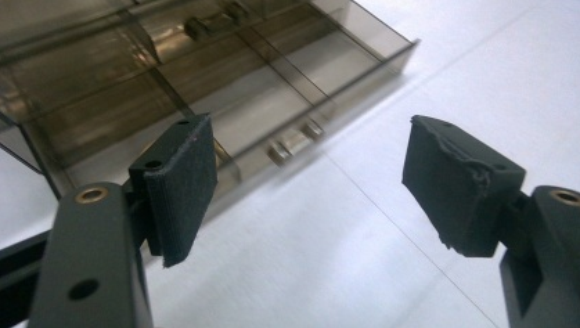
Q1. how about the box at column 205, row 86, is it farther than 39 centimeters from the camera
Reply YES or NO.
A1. NO.

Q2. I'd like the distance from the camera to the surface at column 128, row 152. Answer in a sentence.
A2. Relative to the camera, the surface at column 128, row 152 sits at a depth of 17.5 centimeters.

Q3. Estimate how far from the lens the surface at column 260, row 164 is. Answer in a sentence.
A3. The z-distance from the camera to the surface at column 260, row 164 is 17.0 centimeters.

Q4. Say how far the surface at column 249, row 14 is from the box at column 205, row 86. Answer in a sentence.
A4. The real-world distance between the surface at column 249, row 14 and the box at column 205, row 86 is approximately 5.8 centimeters.

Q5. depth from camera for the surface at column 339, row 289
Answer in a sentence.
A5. The distance between the lens and the surface at column 339, row 289 is 14.5 centimeters.

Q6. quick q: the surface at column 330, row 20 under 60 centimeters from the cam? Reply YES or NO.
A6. YES.

